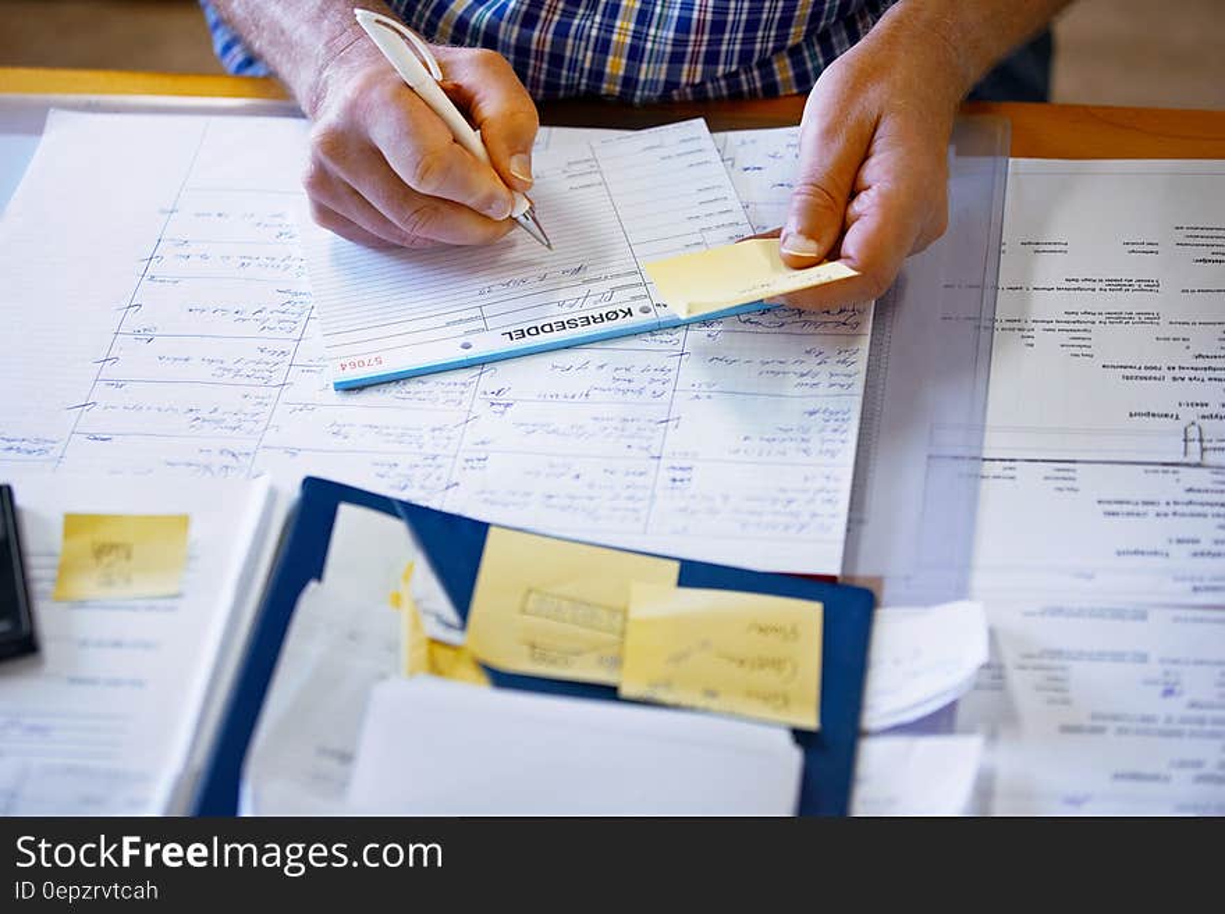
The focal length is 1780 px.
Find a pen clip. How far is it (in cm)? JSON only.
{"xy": [407, 38], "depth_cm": 76.3}
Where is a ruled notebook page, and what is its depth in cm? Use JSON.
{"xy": [526, 274], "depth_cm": 76.4}
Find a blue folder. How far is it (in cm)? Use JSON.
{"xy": [457, 579], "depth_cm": 65.2}
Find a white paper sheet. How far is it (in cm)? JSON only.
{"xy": [563, 756], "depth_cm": 60.7}
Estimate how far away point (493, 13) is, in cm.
84.3
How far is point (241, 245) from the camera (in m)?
0.790
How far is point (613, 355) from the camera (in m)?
0.735
